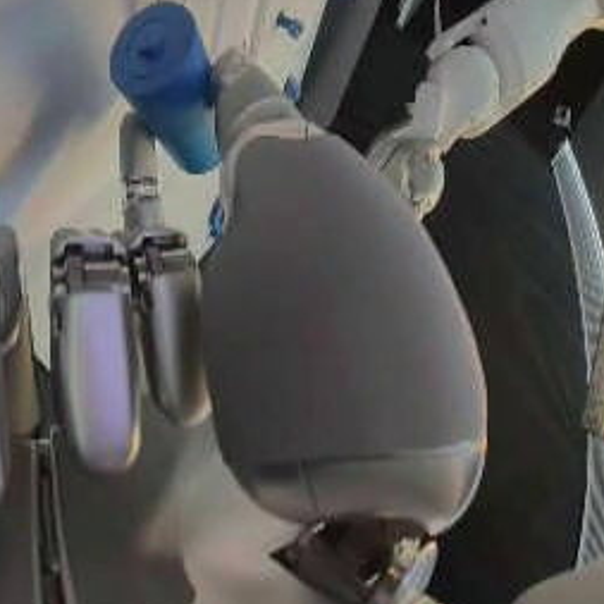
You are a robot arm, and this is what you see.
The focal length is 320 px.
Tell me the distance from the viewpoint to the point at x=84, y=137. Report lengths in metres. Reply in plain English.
0.12 m, roughly.
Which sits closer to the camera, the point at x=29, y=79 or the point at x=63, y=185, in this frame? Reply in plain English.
The point at x=29, y=79.
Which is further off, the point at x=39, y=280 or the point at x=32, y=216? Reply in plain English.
The point at x=39, y=280.
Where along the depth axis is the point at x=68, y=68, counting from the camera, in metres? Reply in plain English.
It's about 0.09 m away.
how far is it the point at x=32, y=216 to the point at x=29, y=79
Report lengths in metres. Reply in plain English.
It comes to 0.06 m.
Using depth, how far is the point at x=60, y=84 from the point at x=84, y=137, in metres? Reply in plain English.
They're about 0.03 m apart.
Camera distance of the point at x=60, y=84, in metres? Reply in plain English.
The point at x=60, y=84 sits about 0.09 m away.
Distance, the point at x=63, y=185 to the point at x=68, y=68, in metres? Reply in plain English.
I'd say 0.05 m.
